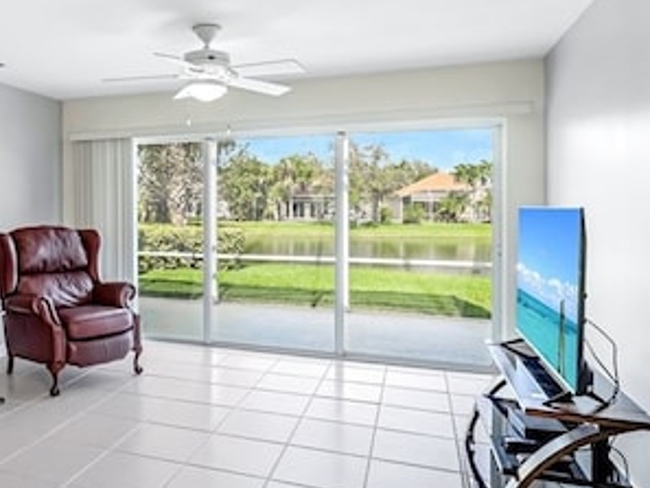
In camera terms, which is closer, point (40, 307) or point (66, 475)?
point (66, 475)

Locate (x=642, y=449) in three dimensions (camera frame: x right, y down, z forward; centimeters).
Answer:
(130, 88, 298)

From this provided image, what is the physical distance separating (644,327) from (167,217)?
4.00m

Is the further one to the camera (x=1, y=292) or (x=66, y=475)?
(x=1, y=292)

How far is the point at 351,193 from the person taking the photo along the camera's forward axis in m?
5.29

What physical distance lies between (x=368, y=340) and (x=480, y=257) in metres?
1.18

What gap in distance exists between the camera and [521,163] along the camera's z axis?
4.94 meters

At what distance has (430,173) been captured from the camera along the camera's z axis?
17.2 ft

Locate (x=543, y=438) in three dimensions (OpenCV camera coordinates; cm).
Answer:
(82, 77, 265)

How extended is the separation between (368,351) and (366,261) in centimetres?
79

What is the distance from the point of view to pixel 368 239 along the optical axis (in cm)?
532

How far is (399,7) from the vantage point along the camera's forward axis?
3.38m

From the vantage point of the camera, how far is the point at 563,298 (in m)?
2.56

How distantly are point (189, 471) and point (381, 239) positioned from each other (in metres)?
2.98

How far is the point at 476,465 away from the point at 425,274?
241 cm

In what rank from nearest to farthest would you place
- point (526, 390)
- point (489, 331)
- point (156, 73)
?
point (526, 390) < point (156, 73) < point (489, 331)

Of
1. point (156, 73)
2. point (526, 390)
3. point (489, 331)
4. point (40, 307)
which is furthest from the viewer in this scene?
point (489, 331)

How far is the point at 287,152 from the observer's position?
17.5ft

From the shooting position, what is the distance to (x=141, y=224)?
18.4ft

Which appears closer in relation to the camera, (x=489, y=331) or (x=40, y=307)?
(x=40, y=307)

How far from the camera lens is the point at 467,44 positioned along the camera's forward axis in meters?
4.32

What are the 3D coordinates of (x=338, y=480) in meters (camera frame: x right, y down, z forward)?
(0.02, 1.14, 2.93)

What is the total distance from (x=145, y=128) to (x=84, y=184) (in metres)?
0.93
